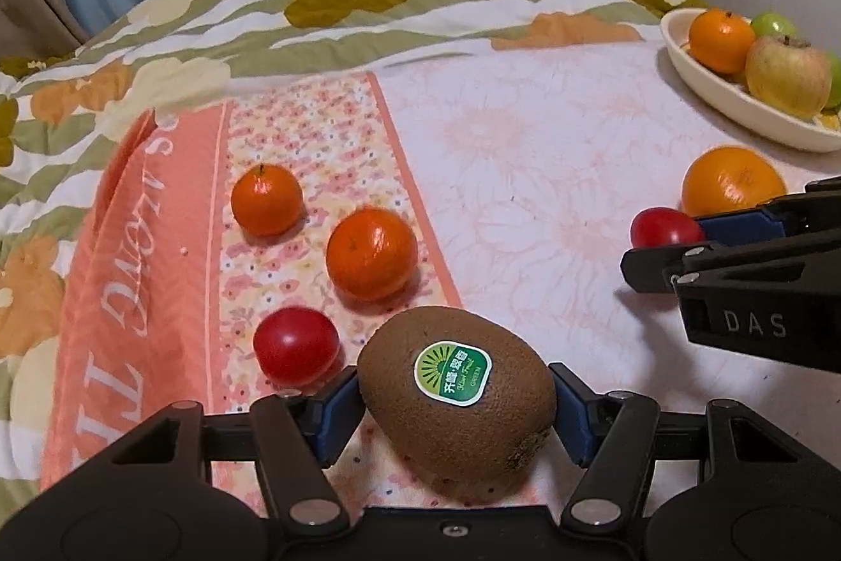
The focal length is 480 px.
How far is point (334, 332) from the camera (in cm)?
17.9
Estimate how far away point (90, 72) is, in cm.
74.4
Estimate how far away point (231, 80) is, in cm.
64.8
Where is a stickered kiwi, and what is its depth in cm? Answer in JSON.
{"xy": [457, 391], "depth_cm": 12.1}
